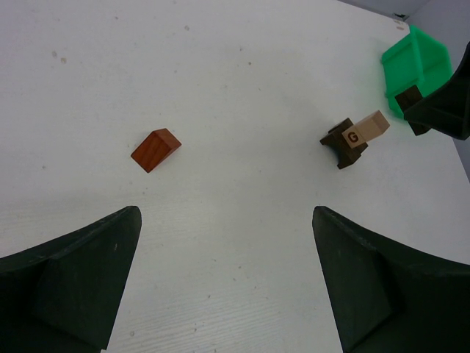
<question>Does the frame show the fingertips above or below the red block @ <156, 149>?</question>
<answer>below</answer>
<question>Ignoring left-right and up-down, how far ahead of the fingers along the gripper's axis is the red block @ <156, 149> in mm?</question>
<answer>approximately 171 mm</answer>
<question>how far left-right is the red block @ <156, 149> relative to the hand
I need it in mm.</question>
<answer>left by 90 mm</answer>
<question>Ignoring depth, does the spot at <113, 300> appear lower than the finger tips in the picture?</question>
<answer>yes</answer>
